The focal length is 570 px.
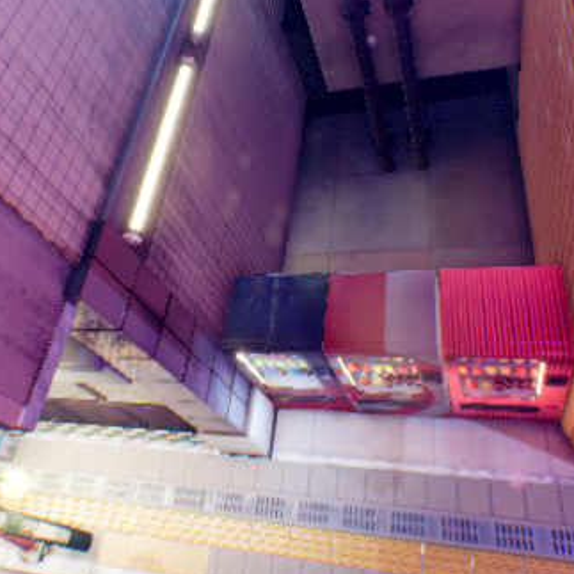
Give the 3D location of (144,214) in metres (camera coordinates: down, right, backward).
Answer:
(-0.66, -1.27, -4.93)

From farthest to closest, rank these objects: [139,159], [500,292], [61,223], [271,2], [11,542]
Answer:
[271,2] → [11,542] → [500,292] → [139,159] → [61,223]

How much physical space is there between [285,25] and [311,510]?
7327 mm

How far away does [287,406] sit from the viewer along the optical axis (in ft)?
25.6

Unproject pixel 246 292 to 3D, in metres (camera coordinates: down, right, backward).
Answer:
(0.03, -0.48, -6.49)

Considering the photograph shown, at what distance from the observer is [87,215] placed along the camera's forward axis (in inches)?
169

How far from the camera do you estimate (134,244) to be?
4.81 meters

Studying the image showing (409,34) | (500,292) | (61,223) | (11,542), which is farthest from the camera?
(11,542)

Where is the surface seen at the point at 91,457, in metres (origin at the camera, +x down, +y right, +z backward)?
(2.40, -2.84, -8.41)

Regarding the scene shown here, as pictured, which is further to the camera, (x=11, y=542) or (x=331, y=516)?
(x=11, y=542)

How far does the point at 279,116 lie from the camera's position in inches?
357

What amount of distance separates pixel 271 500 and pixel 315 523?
0.61 meters

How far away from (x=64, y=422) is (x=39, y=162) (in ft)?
19.7

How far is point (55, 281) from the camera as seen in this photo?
4.03m

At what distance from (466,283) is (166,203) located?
308 centimetres

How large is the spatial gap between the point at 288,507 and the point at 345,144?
5865 millimetres

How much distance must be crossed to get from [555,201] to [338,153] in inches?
191

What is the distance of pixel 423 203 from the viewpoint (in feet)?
29.2

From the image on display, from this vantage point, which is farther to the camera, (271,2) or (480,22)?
(271,2)

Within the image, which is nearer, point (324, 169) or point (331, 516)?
point (331, 516)

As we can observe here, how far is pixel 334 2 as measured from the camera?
23.2ft

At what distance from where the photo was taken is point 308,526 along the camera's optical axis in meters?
7.21

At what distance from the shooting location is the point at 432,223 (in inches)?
342
